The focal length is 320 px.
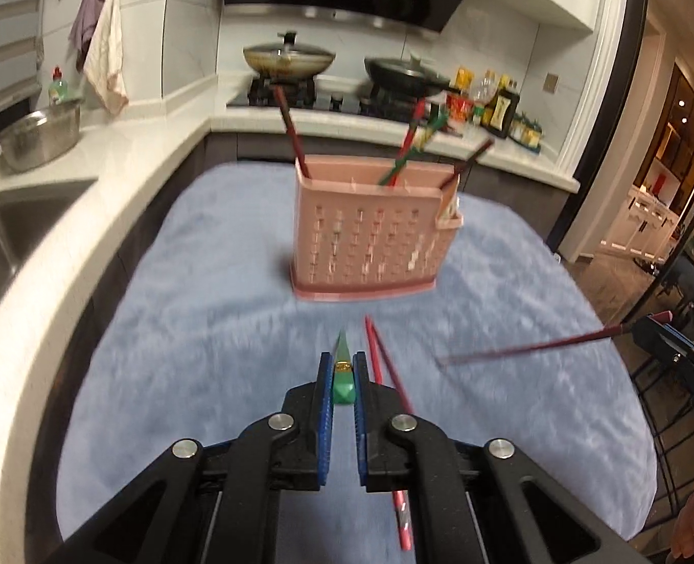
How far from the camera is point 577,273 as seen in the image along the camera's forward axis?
6.733ft

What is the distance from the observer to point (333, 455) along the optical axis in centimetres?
23.1

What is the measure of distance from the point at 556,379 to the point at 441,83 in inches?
37.26

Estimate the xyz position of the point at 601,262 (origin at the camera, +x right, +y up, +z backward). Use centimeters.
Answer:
(246.5, 17.7, -229.9)

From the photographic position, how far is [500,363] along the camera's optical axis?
32.2 centimetres

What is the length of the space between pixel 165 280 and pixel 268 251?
5.59 inches

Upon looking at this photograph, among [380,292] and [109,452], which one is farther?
[380,292]

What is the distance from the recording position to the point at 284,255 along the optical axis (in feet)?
1.331

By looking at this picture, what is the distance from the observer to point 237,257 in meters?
0.389

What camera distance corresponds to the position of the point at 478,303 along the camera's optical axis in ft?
1.263

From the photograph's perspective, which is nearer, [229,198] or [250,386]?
[250,386]

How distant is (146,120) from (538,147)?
4.870ft

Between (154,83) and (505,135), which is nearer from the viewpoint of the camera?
(154,83)

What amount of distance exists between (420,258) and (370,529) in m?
0.285

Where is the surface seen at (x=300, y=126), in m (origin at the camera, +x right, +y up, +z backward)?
(-0.124, 0.414, -0.759)

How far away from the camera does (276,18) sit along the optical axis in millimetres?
922

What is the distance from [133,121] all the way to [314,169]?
28.69 inches

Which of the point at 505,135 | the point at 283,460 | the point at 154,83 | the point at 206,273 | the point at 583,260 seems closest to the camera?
the point at 283,460

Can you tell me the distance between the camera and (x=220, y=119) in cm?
70.5

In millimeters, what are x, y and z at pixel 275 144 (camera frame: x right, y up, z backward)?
(-195, 377, -792)

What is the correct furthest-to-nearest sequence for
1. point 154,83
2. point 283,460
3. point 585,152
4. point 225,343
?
point 585,152 → point 154,83 → point 225,343 → point 283,460

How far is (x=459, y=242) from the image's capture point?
0.487 m

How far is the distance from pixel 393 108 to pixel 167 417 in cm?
110.3
